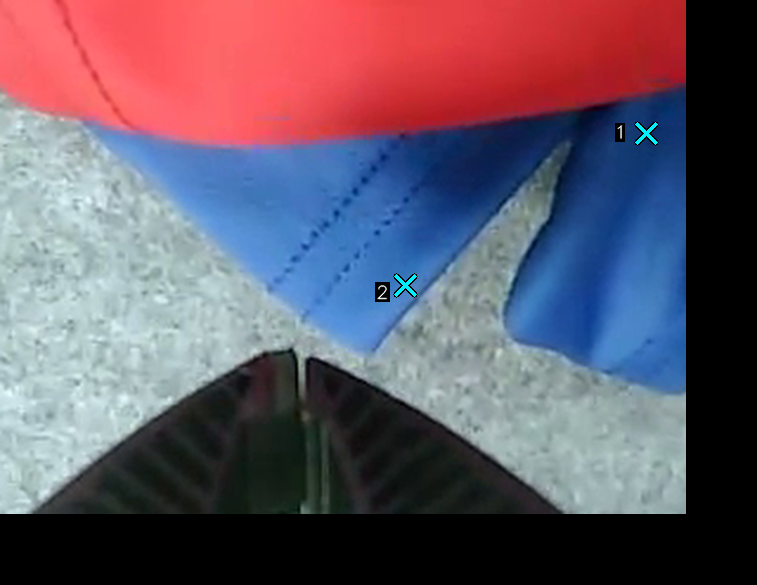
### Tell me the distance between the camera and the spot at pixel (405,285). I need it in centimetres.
15.9

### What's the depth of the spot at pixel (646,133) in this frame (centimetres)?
14.5

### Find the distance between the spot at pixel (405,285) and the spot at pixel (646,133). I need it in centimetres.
4.1

